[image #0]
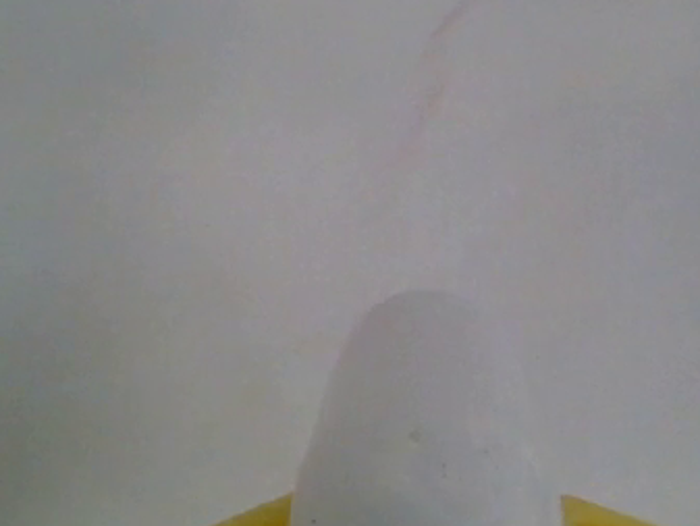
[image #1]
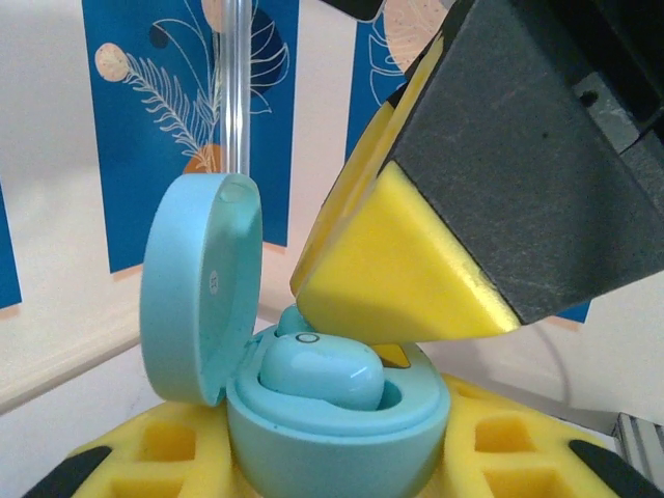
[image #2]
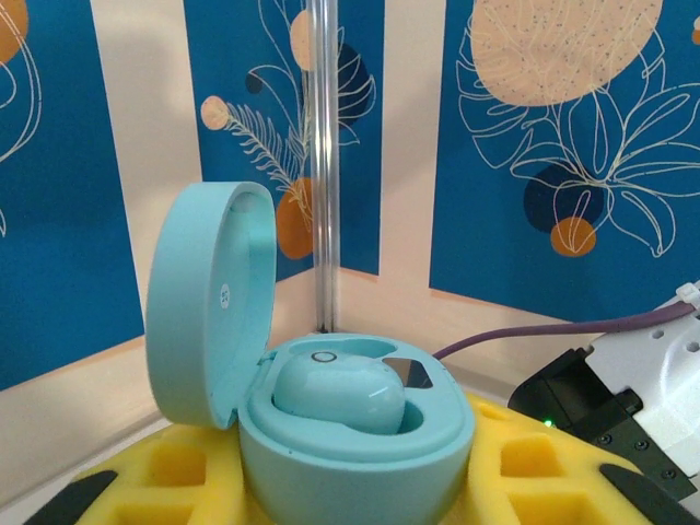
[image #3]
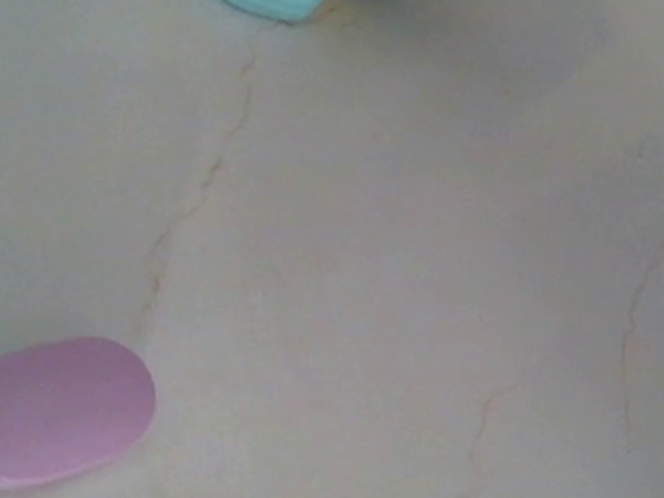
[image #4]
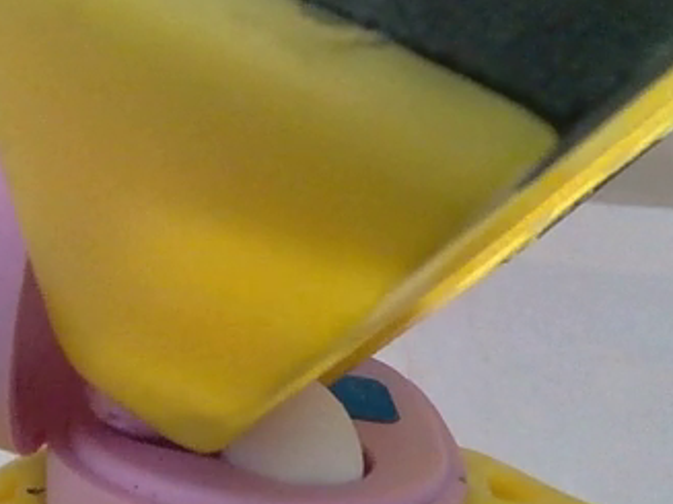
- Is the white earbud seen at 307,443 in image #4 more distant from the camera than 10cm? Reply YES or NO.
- NO
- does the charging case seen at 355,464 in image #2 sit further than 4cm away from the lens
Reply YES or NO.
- YES
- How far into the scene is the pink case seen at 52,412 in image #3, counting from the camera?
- 24.3cm
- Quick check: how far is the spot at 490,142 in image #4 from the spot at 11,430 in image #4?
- 5.3cm
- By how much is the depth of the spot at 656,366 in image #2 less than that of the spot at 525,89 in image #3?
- 27.2cm
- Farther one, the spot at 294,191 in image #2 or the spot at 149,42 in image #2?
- the spot at 294,191 in image #2
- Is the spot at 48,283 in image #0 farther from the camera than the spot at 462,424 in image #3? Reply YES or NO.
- NO
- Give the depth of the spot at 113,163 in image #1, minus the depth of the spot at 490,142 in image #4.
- 56.7cm
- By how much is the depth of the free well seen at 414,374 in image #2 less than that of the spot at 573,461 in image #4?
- 35.2cm
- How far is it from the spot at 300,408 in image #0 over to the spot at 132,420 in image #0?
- 3.4cm
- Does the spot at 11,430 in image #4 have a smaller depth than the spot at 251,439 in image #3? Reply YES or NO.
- YES
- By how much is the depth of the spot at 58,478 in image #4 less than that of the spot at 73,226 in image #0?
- 7.3cm
